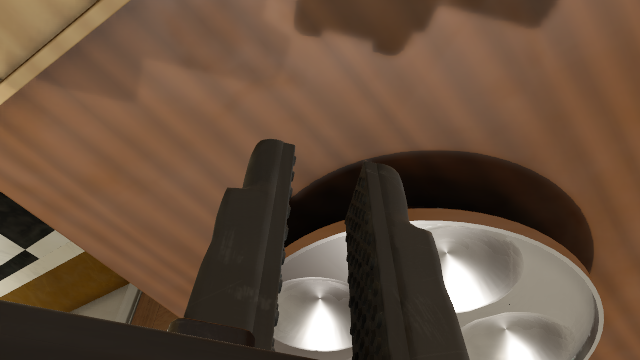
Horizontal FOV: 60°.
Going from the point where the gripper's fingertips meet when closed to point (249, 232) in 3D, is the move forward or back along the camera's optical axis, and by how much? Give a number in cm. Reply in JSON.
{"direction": "back", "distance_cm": 4.7}

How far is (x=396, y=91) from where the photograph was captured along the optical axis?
21.9cm

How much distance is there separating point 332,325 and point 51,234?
4.758ft

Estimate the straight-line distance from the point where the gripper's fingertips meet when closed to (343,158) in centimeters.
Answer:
9.2

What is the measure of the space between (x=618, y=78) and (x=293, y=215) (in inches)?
5.94

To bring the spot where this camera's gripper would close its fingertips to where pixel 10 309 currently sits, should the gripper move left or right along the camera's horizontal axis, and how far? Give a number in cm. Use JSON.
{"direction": "left", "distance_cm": 3.5}

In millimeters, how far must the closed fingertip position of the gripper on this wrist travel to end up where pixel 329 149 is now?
89

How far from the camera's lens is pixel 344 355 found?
0.290m

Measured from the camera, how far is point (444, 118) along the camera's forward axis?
0.226 m

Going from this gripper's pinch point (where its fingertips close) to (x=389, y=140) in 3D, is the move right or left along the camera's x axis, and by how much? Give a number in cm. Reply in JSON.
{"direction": "right", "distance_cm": 2.9}

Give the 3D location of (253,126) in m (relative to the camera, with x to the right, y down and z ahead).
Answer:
(-0.028, -0.023, 0.234)

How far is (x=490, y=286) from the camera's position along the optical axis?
0.820ft

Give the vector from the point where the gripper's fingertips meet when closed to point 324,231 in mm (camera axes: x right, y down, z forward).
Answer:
(1, 20, 73)

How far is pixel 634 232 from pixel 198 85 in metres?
0.213

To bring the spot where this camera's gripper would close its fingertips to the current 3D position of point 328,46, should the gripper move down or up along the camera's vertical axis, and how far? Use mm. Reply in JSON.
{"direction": "up", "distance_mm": 51}

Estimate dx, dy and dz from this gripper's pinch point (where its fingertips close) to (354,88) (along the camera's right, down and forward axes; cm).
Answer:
(1.3, -3.7, 6.6)

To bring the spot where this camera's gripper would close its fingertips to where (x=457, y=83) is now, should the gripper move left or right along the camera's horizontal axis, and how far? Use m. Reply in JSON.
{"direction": "right", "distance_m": 0.053}

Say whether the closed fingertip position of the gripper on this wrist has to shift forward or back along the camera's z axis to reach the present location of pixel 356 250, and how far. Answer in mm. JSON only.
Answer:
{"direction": "back", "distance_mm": 22}

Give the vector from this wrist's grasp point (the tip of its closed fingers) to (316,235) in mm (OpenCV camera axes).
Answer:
(-2, 22, 74)

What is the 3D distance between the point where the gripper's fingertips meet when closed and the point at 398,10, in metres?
0.080
